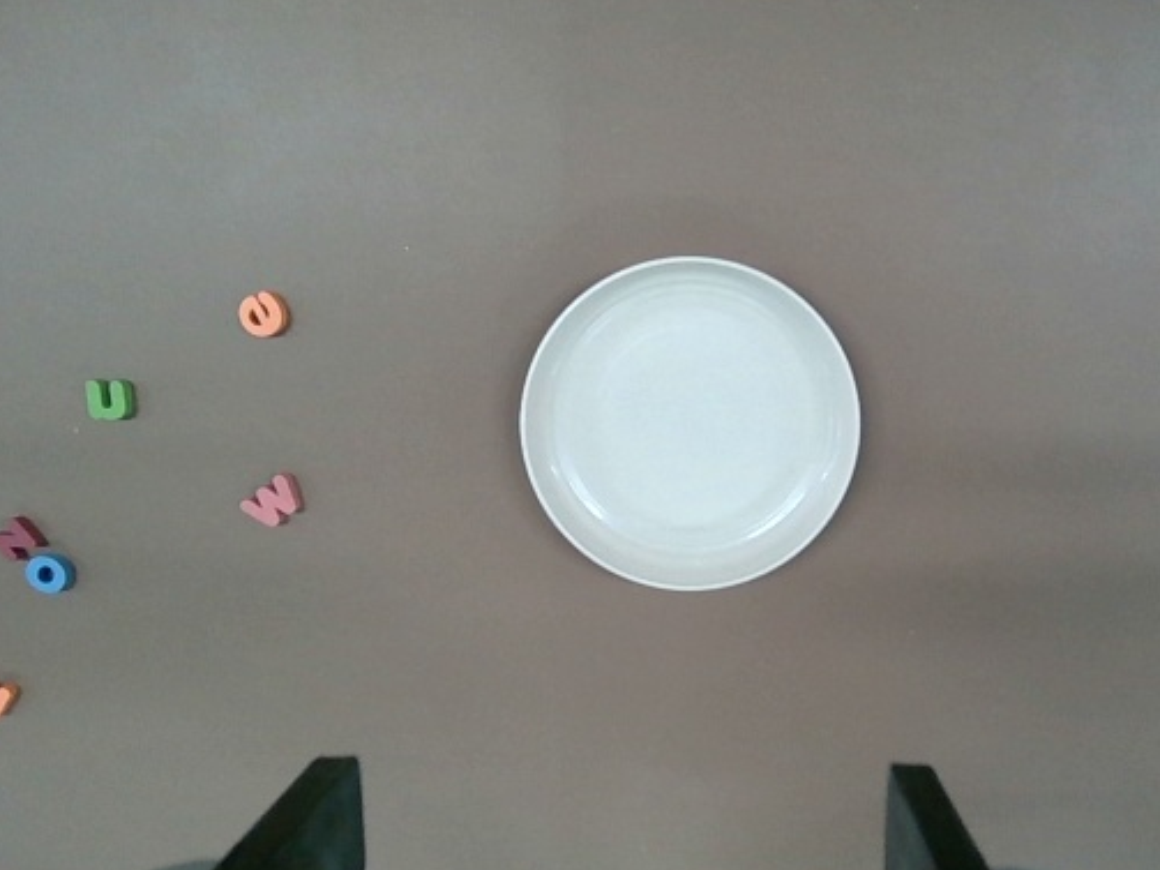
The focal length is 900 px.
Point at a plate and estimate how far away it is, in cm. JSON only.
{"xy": [693, 398], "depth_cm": 53.7}
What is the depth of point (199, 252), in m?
0.53
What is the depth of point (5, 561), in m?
0.57
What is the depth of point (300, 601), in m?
0.57
